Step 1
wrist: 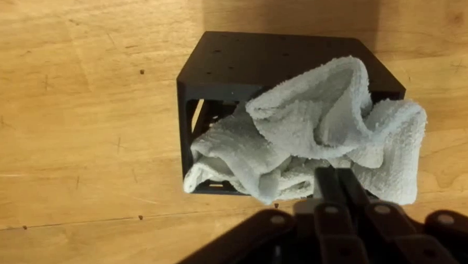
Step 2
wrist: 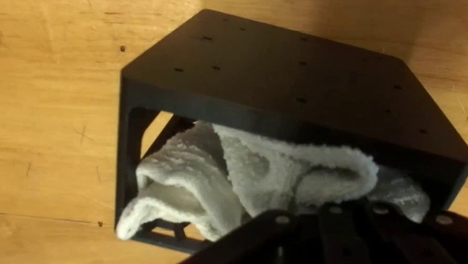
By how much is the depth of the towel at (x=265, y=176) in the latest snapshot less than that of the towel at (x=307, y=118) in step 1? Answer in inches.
2 inches

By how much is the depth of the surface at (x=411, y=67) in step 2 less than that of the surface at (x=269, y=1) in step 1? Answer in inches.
3 inches

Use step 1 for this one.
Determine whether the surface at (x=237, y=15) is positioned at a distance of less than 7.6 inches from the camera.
Nope

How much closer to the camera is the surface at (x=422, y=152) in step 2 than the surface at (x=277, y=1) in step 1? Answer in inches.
8 inches

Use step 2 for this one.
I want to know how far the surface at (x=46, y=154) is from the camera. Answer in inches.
13 inches

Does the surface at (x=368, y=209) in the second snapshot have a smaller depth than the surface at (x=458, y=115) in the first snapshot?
Yep

